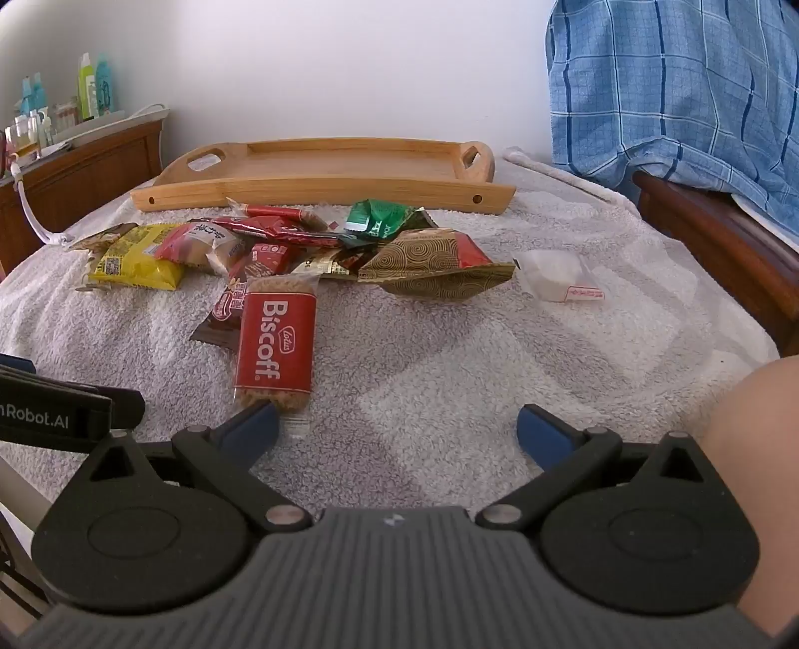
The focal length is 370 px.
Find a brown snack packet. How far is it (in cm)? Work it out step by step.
Pixel: (428, 264)
Opposite edges: (373, 257), (513, 271)
Size in the image = √((513 − 373)² + (271 − 257)²) = 141 px
Physical size ≈ 6.1 cm
Distance from the camera = focal length × physical size ÷ size in the image = 370 × 6.1 ÷ 141 = 16.0 cm
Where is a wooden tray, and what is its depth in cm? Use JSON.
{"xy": [262, 183], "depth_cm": 29.8}
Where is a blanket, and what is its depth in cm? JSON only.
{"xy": [420, 388], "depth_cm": 16.4}
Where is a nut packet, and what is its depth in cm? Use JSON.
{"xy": [129, 262], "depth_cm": 20.2}
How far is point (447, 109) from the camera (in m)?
0.639
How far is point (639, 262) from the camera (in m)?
0.264
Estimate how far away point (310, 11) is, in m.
0.532
